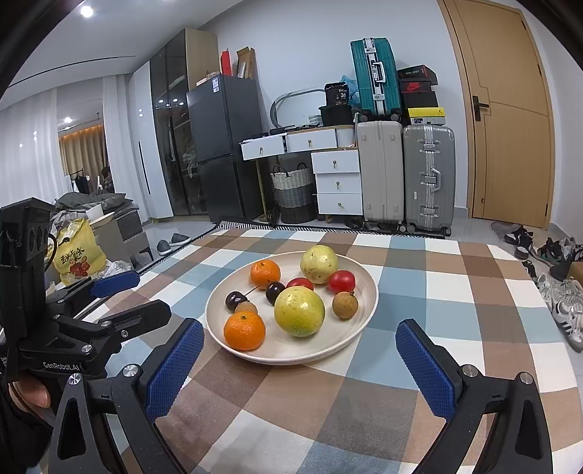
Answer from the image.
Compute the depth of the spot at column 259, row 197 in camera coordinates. 240.4 cm or so.
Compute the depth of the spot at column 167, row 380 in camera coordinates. 6.5 cm or so.
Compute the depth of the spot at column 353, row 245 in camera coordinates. 44.0 cm or so.
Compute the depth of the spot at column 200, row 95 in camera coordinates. 197.2 cm or so.
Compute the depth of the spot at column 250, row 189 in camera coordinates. 230.6 cm or so.
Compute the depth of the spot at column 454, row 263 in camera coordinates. 31.8 cm or so.
